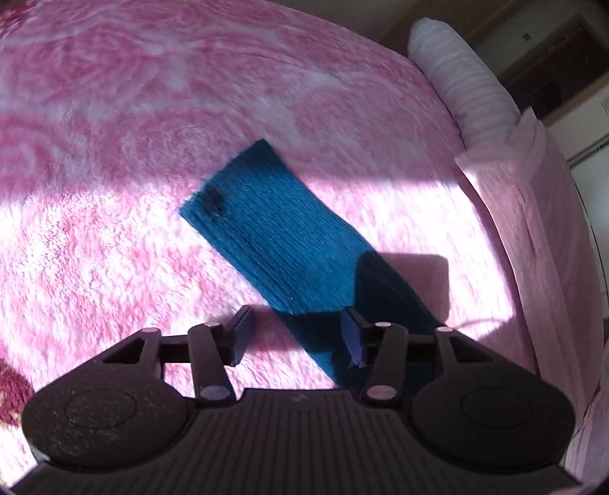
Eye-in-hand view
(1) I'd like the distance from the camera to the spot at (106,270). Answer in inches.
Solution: 4.7 in
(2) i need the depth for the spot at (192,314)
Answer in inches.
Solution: 5.5 in
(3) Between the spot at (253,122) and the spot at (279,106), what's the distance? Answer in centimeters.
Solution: 3.9 cm
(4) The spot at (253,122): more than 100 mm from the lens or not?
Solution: Yes
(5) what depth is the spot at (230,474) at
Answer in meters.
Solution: 0.037 m
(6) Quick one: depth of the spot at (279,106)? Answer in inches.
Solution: 9.0 in
